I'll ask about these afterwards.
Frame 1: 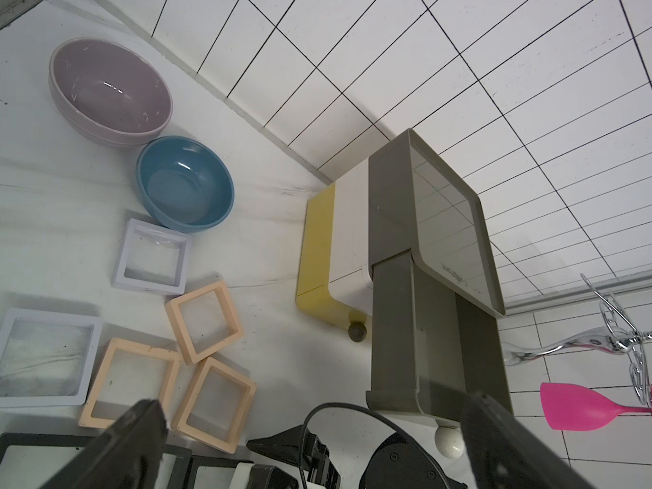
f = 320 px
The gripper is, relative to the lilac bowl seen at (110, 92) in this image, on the right.
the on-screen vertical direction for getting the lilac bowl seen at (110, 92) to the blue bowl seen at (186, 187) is down
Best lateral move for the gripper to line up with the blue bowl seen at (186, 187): left.
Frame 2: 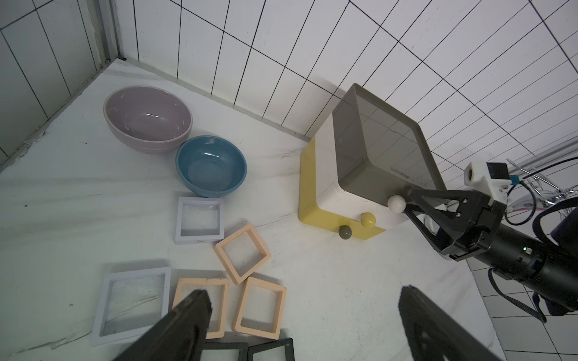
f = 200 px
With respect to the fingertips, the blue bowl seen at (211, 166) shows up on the left side of the frame.
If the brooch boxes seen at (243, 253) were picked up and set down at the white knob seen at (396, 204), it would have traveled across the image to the right.
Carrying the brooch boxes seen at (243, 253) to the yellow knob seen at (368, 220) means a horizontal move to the right in the frame.
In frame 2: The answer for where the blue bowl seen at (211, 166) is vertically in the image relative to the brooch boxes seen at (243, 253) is up.
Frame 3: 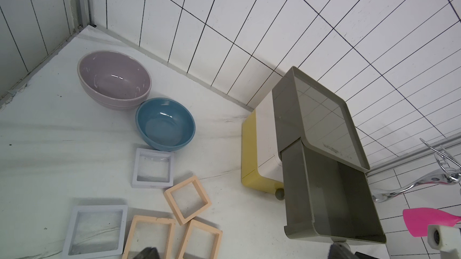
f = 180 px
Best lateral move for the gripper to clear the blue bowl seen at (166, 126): right.
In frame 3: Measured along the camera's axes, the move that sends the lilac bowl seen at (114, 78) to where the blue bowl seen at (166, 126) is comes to 4.0 inches right, 3.7 inches down and 1.1 inches forward.
